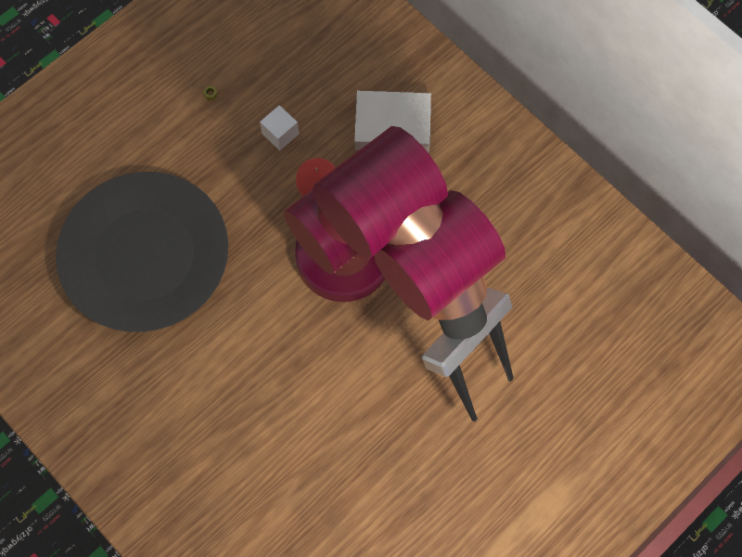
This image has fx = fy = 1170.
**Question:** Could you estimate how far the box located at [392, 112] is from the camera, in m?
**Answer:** It's roughly 1.82 metres from the lens.

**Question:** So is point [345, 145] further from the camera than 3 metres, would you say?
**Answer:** Nope.

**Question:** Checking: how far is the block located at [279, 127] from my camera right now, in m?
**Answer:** Somewhere near 1.80 metres.

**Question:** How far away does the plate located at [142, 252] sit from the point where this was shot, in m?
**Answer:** 1.77 metres.

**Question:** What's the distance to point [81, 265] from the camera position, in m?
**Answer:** Approximately 1.76 metres.

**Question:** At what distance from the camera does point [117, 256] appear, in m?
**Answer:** It's 1.77 metres away.

